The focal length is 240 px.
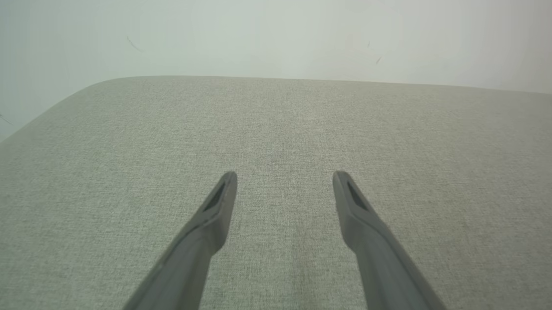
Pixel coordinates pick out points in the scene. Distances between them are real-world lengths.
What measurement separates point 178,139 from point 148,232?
113 mm

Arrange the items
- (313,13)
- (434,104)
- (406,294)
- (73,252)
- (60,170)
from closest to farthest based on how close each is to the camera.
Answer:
(406,294) < (73,252) < (60,170) < (434,104) < (313,13)

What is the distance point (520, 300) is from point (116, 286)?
273mm

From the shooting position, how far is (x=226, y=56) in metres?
0.608

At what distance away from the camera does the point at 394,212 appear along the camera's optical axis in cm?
19.0

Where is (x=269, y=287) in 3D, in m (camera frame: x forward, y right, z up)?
(0.149, -0.004, -0.087)

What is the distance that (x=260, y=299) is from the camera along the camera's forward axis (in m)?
0.144

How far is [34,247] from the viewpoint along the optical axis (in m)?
0.164

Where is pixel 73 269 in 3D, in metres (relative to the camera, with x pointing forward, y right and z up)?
(0.154, -0.139, -0.078)

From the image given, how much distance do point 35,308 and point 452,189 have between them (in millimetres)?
332

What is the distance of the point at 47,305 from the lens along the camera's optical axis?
13.7cm

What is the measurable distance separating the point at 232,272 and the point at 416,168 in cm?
19.7

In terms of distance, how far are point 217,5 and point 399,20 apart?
1.384ft

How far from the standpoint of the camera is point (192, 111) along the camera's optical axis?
0.310 m

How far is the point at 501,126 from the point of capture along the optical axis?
30.3 centimetres

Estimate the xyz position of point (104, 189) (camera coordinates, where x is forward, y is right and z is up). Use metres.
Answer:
(0.205, -0.150, -0.030)

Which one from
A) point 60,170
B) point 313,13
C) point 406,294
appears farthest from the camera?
point 313,13

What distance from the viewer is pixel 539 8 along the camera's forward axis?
524 millimetres

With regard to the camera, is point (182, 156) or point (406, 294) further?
point (182, 156)

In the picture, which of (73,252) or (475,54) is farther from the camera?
(475,54)

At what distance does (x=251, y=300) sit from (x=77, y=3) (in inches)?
28.60

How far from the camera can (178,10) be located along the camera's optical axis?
0.555 m

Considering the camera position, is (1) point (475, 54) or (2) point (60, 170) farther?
(1) point (475, 54)
